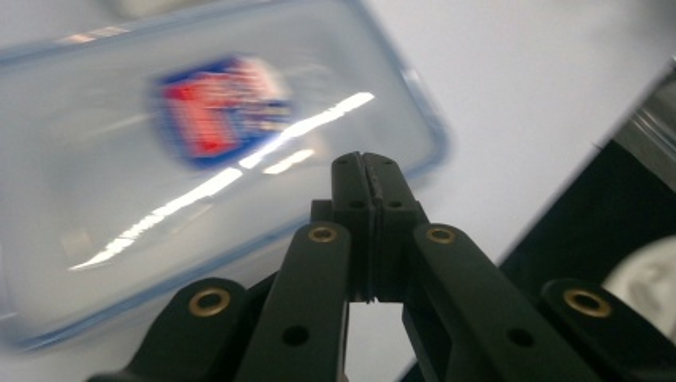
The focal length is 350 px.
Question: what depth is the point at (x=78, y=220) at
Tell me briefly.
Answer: From the viewpoint of this photo, the point at (x=78, y=220) is 18.8 cm away.

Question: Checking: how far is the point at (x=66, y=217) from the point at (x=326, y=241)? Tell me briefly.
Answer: The point at (x=326, y=241) lies at a distance from the point at (x=66, y=217) of about 18.3 cm.

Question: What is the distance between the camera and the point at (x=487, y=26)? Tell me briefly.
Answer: The depth of the point at (x=487, y=26) is 29.9 cm.

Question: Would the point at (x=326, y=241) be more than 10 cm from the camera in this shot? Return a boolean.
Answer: false

